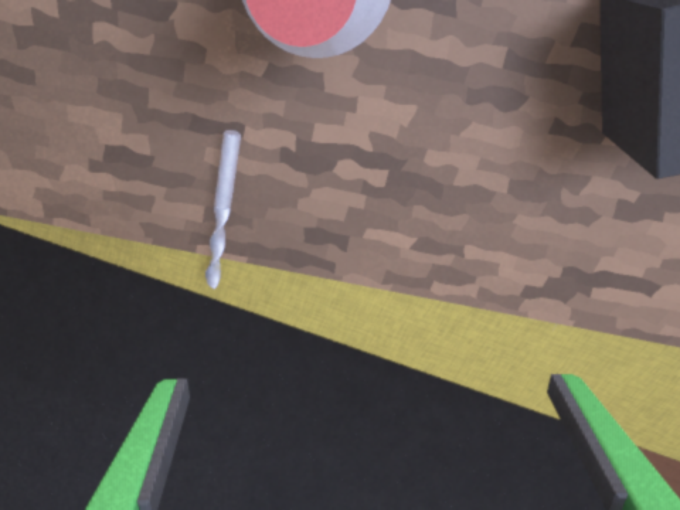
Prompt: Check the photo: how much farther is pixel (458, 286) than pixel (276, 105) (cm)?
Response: Around 5.5 cm, I think.

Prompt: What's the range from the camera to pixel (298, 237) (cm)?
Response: It's 35.2 cm away.

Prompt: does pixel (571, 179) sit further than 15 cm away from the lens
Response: yes

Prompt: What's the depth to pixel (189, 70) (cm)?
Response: Somewhere near 30.3 cm.

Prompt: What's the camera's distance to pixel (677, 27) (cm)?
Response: About 21.9 cm from the camera.

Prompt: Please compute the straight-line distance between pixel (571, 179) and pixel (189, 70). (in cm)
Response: I'd say 22.7 cm.

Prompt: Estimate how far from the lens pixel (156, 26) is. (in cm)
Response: Roughly 29.2 cm from the viewpoint.

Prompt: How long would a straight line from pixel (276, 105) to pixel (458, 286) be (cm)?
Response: The distance is about 16.4 cm.

